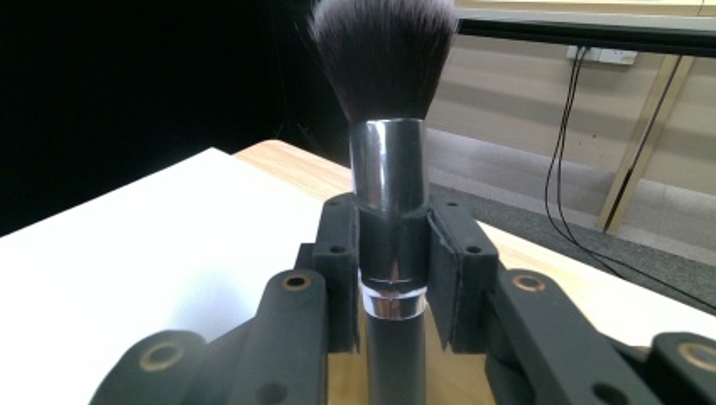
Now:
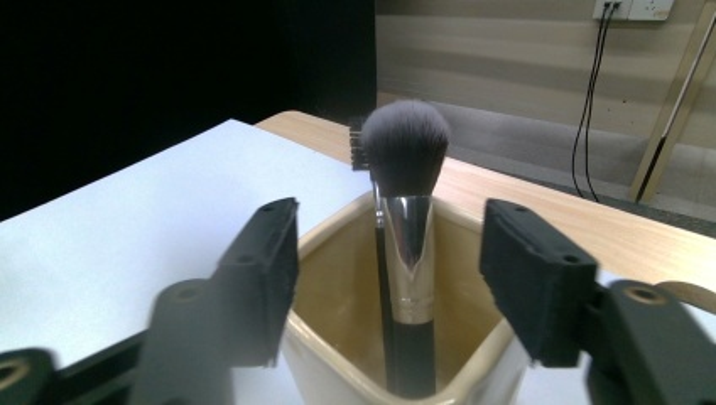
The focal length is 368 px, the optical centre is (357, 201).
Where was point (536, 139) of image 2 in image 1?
[511, 166]
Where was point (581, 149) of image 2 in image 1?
[554, 177]
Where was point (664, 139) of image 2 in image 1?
[630, 173]
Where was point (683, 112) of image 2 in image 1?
[646, 149]
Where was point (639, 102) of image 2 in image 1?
[607, 137]
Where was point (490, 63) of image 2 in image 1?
[470, 91]
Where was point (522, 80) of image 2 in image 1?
[500, 109]
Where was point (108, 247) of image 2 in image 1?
[76, 289]
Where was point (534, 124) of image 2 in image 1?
[510, 151]
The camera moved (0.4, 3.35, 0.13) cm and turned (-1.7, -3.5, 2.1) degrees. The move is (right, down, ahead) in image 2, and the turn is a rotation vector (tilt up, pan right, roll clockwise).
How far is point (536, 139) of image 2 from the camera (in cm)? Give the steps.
In image 1: (511, 166)
Lens distortion: small
Without the rotation = (511, 166) rotated by (1.7, 3.5, -2.1) degrees = (537, 148)
Disparity in y = 148 − 139 = 9 px, too small to triangulate
Depth ≈ 136.2 cm
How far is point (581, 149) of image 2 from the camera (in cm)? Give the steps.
In image 1: (554, 177)
Lens distortion: small
Without the rotation = (554, 177) rotated by (1.7, 3.5, -2.1) degrees = (583, 157)
Disparity in y = 157 − 149 = 8 px, too small to triangulate
Depth ≈ 129.5 cm
